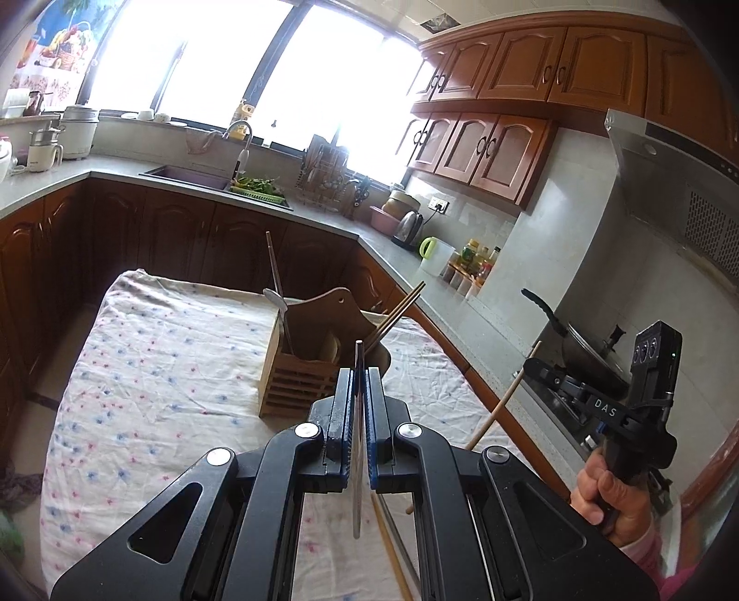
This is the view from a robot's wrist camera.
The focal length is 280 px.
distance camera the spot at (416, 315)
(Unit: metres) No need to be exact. Approx. 0.94 m.
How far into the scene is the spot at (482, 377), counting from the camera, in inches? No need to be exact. Approx. 26 in.
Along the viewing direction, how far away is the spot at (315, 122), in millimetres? Approx. 1683 mm.
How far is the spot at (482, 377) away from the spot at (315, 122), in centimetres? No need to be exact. Approx. 187 cm.
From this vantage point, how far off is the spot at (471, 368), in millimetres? Approx. 718 mm.
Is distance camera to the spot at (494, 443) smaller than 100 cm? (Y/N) Y.
